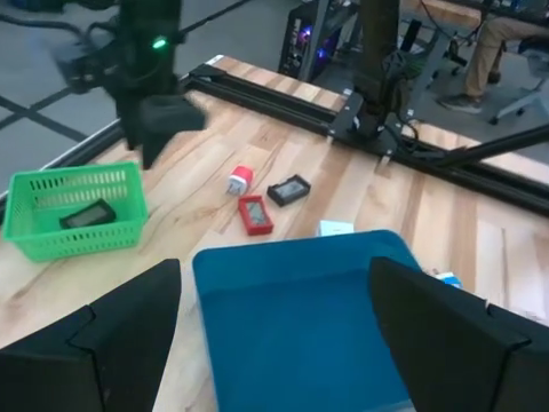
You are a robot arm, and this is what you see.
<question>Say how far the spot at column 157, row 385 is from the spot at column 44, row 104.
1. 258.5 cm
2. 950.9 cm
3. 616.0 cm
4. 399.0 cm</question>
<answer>1</answer>
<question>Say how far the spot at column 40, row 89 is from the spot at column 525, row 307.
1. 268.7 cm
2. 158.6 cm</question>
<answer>1</answer>
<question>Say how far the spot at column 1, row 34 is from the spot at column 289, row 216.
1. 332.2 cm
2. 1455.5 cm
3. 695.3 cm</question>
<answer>1</answer>
